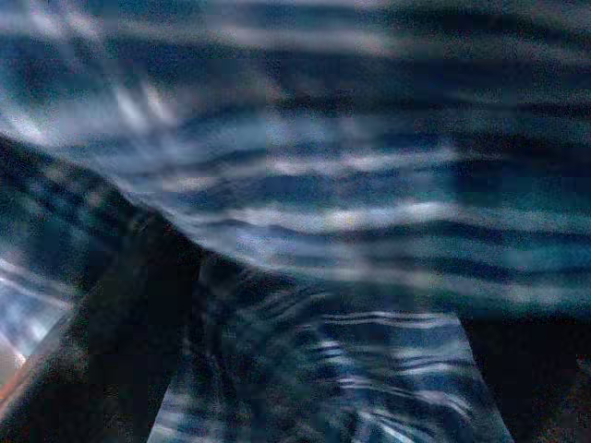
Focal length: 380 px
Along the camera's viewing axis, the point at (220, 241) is 7.2 cm out.
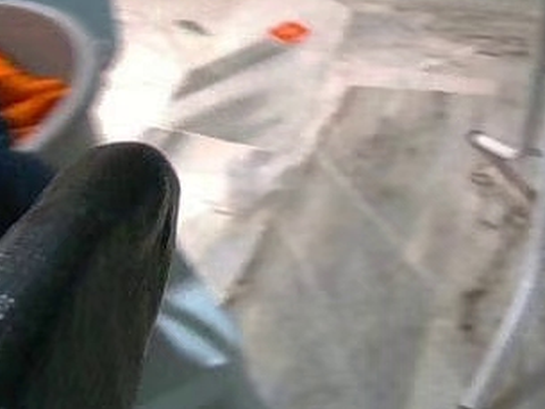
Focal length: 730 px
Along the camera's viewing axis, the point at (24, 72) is 62.3 cm out.
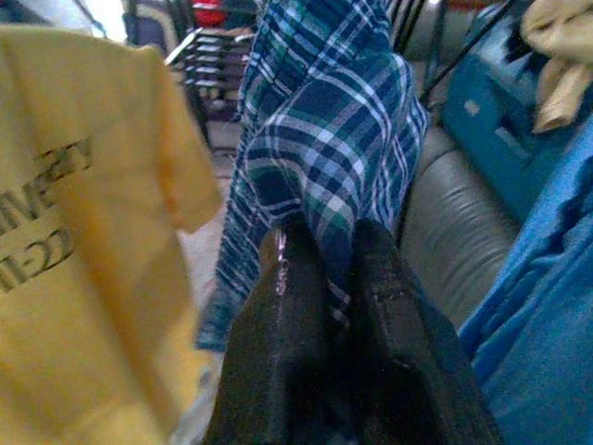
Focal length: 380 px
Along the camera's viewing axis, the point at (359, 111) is 8.7 cm out.
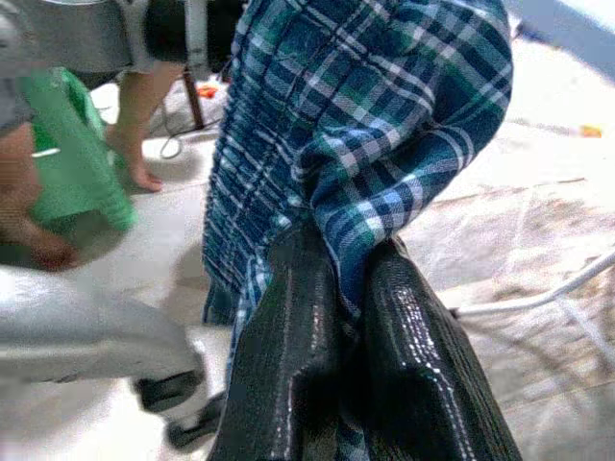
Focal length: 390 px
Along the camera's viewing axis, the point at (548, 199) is 121.9 cm out.
